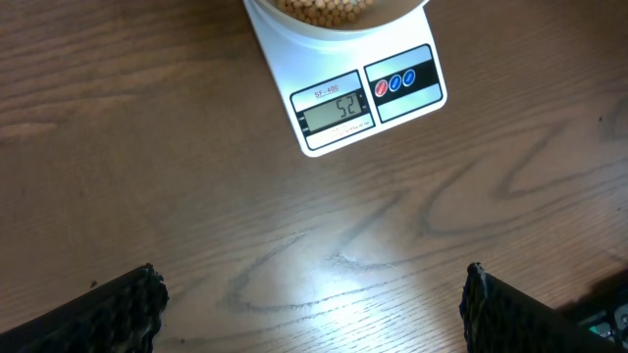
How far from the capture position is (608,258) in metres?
0.359

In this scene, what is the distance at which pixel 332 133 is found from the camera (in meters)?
0.295

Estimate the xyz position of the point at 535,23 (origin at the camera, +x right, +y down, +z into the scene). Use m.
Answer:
(0.225, -0.159, 0.326)

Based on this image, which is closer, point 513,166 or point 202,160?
point 202,160

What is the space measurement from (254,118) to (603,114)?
374mm

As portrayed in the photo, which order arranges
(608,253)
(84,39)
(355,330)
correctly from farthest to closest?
(608,253) > (355,330) > (84,39)

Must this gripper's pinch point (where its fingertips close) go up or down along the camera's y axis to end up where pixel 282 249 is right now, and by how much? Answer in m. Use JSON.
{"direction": "down", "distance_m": 0.038}

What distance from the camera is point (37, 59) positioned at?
27.6 centimetres

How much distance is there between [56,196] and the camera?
0.939 ft

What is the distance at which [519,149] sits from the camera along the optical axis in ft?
1.102

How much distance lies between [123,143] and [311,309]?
0.241 m

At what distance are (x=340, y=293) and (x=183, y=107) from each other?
23.8 cm

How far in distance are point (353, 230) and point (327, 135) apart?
0.100 metres

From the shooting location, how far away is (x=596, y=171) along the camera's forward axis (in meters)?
0.349

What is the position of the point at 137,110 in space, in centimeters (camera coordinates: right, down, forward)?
(-16.4, -6.0, 28.9)

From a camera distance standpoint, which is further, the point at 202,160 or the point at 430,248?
the point at 430,248

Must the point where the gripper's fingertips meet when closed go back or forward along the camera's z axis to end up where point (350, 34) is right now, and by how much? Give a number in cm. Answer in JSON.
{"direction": "forward", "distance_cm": 11.1}

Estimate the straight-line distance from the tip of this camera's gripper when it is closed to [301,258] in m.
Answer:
0.228

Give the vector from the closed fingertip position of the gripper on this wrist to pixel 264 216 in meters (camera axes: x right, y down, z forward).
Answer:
(-0.050, 0.005, 0.215)

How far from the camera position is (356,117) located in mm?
296

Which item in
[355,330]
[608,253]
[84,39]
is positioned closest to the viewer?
[84,39]

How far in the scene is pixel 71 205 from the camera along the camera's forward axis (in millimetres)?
289

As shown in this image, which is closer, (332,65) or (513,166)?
(332,65)

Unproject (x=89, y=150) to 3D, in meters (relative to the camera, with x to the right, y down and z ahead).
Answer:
(-0.207, -0.024, 0.287)

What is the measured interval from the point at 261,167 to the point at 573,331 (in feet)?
0.879

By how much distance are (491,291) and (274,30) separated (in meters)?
0.261

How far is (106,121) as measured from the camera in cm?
28.6
